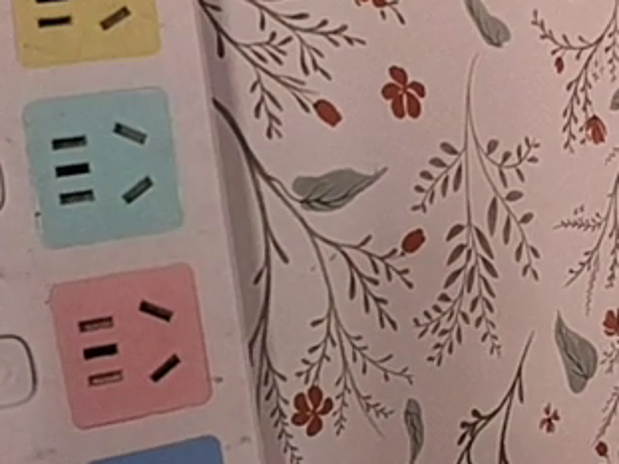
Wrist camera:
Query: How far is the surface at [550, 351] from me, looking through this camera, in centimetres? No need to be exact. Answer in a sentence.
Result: The surface at [550, 351] is at a depth of 24 centimetres.
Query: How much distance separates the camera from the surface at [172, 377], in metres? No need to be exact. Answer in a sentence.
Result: The surface at [172, 377] is at a depth of 0.15 metres.
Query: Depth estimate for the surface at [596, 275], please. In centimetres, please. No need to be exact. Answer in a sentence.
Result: Relative to the camera, the surface at [596, 275] sits at a depth of 25 centimetres.
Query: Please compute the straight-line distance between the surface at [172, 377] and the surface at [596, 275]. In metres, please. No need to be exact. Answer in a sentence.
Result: The distance from the surface at [172, 377] to the surface at [596, 275] is 0.18 metres.
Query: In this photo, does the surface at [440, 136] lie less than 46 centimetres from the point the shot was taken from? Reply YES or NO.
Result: YES
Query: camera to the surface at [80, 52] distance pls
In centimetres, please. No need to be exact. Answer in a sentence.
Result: From the viewpoint of this photo, the surface at [80, 52] is 15 centimetres away.
